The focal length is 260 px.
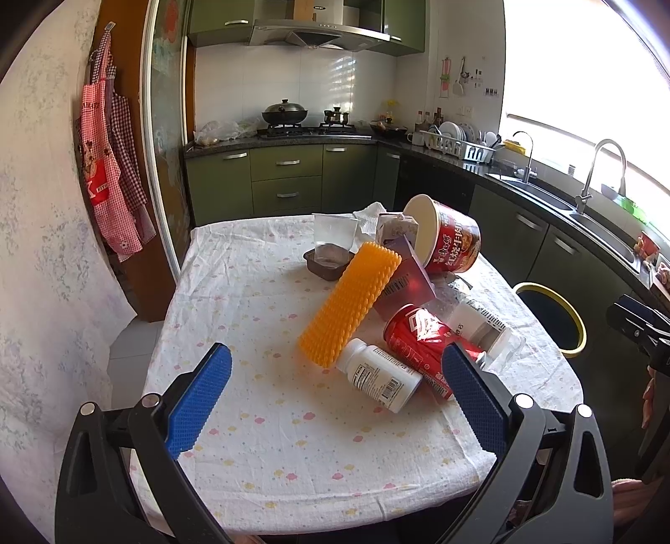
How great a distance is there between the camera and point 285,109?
141.2 centimetres

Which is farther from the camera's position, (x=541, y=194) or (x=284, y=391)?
(x=541, y=194)

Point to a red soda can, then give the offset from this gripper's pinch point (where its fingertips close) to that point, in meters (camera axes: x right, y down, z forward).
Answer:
(418,343), offset (0.088, 0.034, 0.115)

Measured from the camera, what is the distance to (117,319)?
84.8 cm

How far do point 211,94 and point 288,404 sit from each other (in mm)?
2087

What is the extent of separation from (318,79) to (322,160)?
83.3cm

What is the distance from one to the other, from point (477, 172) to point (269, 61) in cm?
169.4

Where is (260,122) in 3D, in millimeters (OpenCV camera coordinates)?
(-555, -1185, 1679)

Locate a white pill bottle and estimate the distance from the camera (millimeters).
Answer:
[379, 375], 227 millimeters

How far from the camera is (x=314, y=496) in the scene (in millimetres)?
162

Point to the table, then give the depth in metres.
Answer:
[267,418], 0.223 metres

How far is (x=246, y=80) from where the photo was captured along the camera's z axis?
1.451m

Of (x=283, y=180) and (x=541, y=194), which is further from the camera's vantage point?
(x=283, y=180)

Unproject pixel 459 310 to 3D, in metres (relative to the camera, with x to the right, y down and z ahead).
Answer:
(0.150, 0.041, 0.278)

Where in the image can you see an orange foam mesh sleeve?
(349, 306)

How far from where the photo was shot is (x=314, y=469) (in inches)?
7.22

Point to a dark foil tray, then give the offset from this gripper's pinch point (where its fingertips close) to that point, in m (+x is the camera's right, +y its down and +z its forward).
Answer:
(326, 261), offset (-0.008, -0.058, 0.279)

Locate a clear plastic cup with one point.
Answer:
(335,238)

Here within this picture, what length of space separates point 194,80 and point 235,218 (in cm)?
118.5

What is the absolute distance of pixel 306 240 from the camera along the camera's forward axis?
0.510m

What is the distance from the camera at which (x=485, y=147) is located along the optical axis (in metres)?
1.197

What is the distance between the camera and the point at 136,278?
3.251 feet

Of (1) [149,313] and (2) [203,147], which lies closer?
(1) [149,313]
